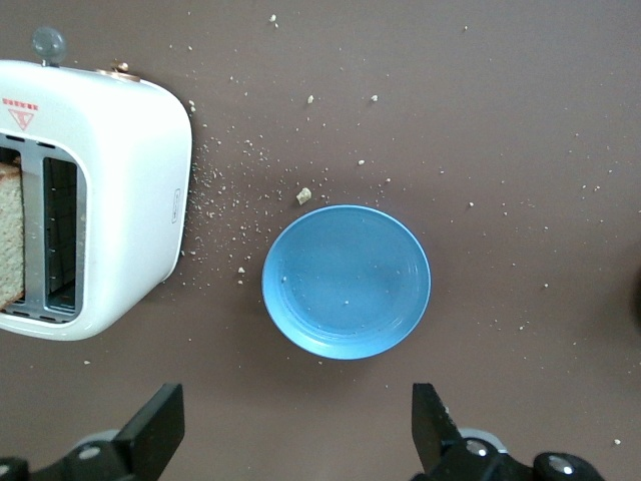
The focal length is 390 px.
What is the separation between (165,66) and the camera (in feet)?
1.33

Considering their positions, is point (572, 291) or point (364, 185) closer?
point (364, 185)

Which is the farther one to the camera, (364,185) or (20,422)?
(20,422)

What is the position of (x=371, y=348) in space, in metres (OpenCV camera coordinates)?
(0.059, 0.129, 0.484)

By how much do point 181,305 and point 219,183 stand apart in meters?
0.17

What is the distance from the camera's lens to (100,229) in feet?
0.97

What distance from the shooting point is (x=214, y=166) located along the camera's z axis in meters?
0.44

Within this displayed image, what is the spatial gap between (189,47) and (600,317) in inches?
22.80

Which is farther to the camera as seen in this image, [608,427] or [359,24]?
[608,427]

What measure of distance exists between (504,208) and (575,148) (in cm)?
9.7

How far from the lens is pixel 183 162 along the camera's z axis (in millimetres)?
408

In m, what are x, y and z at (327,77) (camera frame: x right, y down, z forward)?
(0.003, -0.176, 0.406)

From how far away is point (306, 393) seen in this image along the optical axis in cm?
53.3

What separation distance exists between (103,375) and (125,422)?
0.270 feet

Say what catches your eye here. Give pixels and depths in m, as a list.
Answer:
- white toaster [120,190]: 0.297 m

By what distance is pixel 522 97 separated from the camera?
1.339 feet

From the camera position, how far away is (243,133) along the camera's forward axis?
0.43 metres

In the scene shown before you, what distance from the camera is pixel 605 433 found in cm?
54.5
